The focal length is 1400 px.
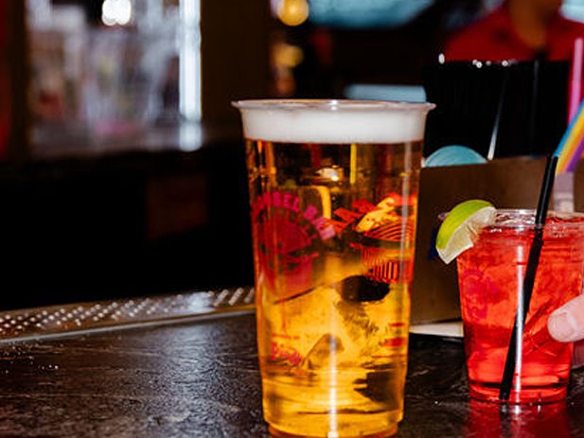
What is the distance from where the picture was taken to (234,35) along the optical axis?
548 centimetres

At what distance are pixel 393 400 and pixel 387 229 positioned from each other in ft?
0.35

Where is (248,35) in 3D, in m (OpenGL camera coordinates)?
(-0.16, 0.71, -5.52)

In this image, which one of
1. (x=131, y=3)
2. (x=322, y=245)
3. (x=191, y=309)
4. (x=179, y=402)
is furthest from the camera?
(x=131, y=3)

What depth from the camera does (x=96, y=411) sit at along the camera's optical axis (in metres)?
0.93

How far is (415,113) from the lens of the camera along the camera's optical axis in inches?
32.2

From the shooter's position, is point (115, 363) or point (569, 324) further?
point (115, 363)

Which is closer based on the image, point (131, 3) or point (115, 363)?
point (115, 363)

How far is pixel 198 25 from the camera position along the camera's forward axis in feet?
17.7

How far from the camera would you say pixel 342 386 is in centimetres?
82

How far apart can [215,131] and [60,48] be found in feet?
1.71

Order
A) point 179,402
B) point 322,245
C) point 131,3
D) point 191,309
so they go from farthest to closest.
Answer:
point 131,3, point 191,309, point 179,402, point 322,245

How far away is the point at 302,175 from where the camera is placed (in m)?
0.79

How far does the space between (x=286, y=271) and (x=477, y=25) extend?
3375 millimetres

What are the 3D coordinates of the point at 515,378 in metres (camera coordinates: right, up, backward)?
(0.15, -0.11, -0.94)

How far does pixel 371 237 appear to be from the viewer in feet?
2.64

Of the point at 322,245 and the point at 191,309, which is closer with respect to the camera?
the point at 322,245

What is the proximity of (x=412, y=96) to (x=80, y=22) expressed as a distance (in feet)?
8.60

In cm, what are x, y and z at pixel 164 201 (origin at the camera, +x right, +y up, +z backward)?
(-31, 4, -352)

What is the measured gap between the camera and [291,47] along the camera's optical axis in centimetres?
736

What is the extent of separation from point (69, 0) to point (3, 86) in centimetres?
260

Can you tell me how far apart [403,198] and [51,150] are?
2.77m

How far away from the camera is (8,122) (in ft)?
11.7
